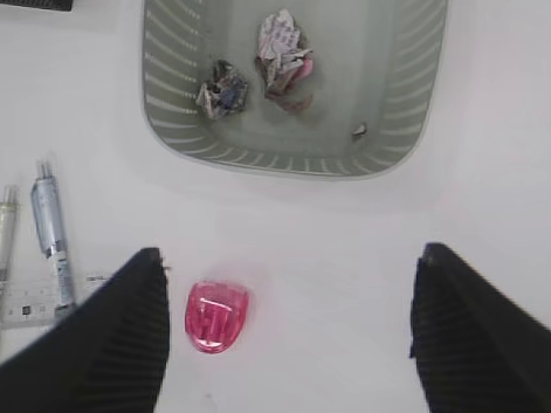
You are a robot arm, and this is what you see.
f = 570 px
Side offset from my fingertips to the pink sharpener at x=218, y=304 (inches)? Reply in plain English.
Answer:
It's 1.6in to the left.
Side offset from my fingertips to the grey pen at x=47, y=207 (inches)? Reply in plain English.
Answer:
It's 6.0in to the left.
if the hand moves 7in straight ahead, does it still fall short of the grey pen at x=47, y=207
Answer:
Yes.
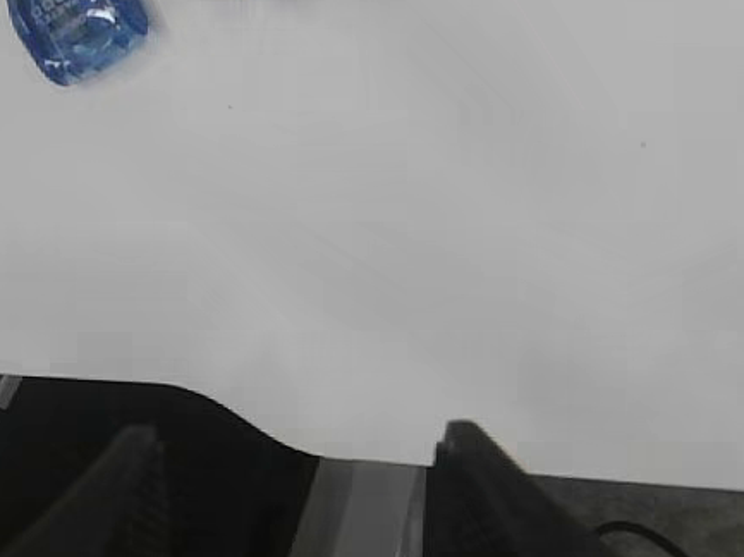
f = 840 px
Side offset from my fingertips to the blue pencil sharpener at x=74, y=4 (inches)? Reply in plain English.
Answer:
It's 2.5in to the left.
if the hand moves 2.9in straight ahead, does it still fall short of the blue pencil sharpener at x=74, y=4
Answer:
Yes.
